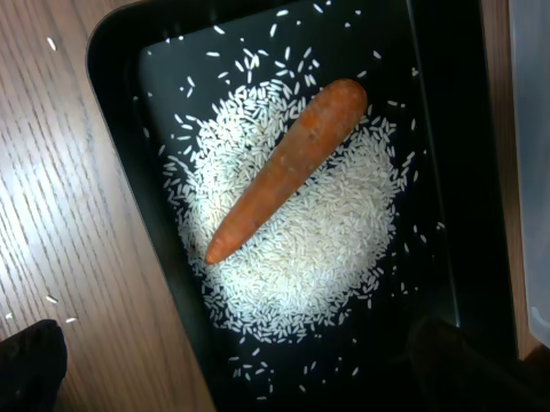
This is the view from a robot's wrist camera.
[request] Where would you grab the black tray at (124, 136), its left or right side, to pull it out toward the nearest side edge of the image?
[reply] left
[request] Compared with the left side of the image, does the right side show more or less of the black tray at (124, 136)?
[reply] less
